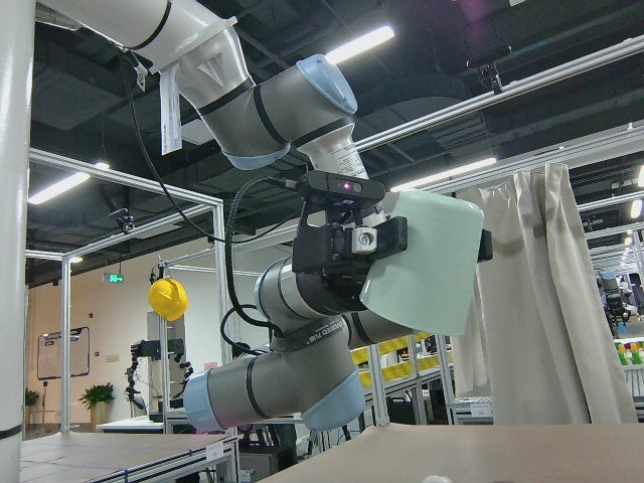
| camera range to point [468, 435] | 46.3 in |
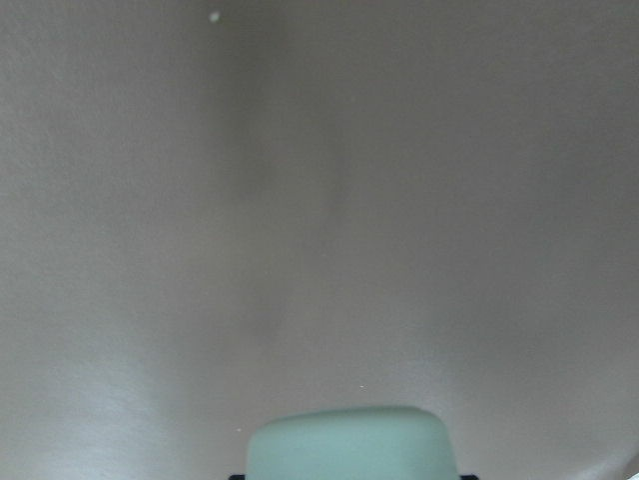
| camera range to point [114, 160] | 6.4 in |
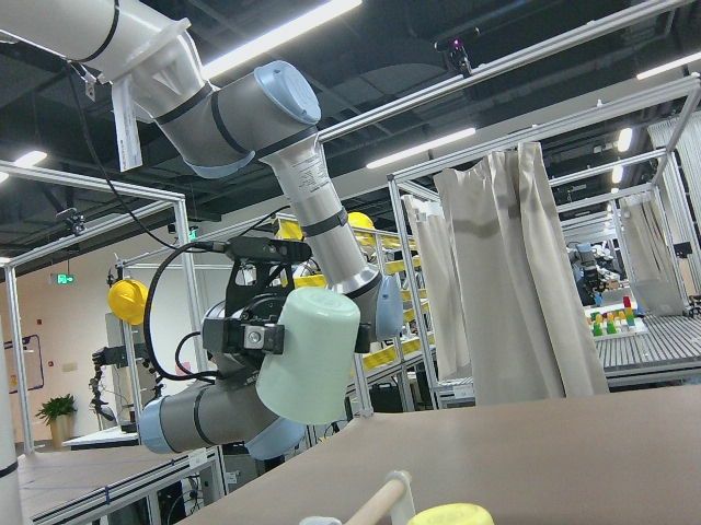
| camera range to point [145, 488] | 60.0 in |
